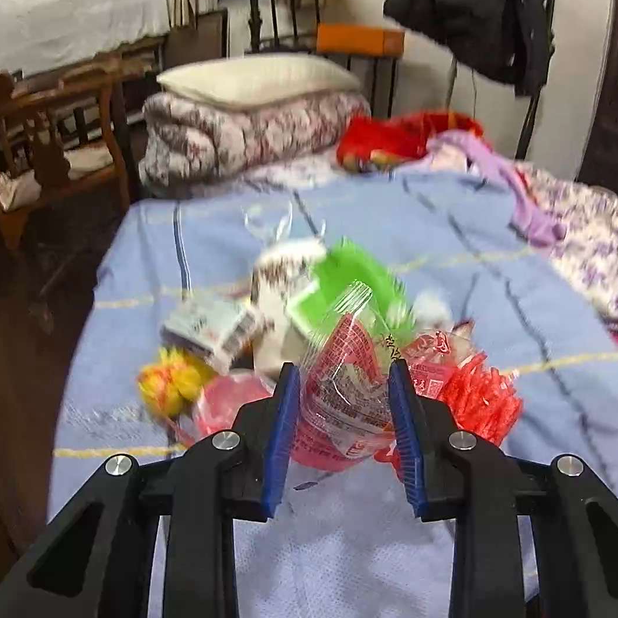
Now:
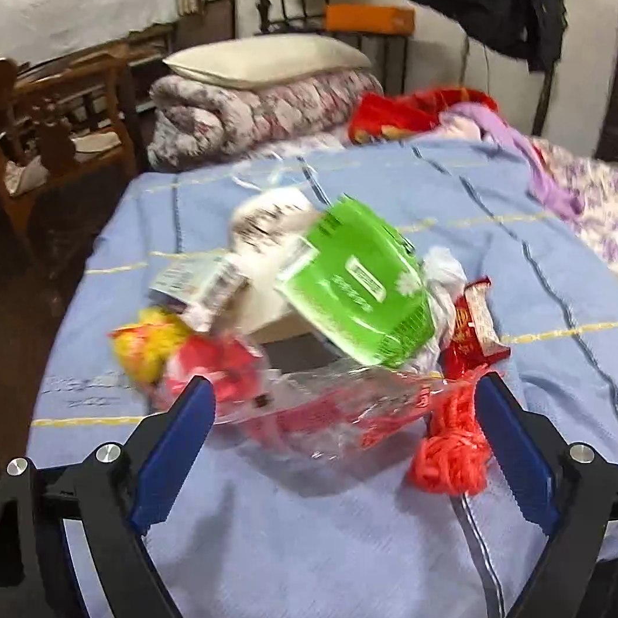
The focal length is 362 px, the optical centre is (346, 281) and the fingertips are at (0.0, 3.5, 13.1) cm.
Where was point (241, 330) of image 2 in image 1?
[258, 371]
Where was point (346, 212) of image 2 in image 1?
[347, 257]
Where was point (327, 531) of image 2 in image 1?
[337, 546]
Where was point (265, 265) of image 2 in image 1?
[278, 313]
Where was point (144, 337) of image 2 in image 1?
[168, 378]
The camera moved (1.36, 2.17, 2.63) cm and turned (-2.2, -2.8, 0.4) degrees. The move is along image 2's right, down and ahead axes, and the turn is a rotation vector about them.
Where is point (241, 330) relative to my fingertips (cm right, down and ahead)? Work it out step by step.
Same point in image 1: (258, 371)
Lens distortion: small
Corrected for the turn = (258, 371) rotated by (2.2, 2.8, -0.4) degrees = (278, 356)
Disparity in x = 278 - 241 = 37 px
Pixels from centre = 278 - 346 = -68 px
Depth = (focal length · move right - pixels from centre · move ahead) / disparity = (362 · 1.36 - (-68) · 2.63) / 37 = (492.32 - (-178.84)) / 37 = 671.16 / 37 = 18.1 cm
Right of the camera ≈ -5.4 cm
Down from the camera ≈ 2.5 cm
From the fingertips = (right, down, depth) - fingertips = (-5.4, 2.5, 18.1) - (0.0, 3.5, 13.1) = (-5.4, -1.0, 5.0) cm
Between the fingers? no
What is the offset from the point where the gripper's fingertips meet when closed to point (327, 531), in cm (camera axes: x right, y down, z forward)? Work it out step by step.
Same point in image 1: (337, 546)
Lens distortion: too large to triangulate
Estimated depth ≈ 14.0 cm
Right of the camera ≈ -0.9 cm
Down from the camera ≈ 11.8 cm
From the fingertips = (right, down, depth) - fingertips = (-0.9, 11.8, 14.0) - (0.0, 3.5, 13.1) = (-0.9, 8.3, 0.9) cm
Between the fingers? no
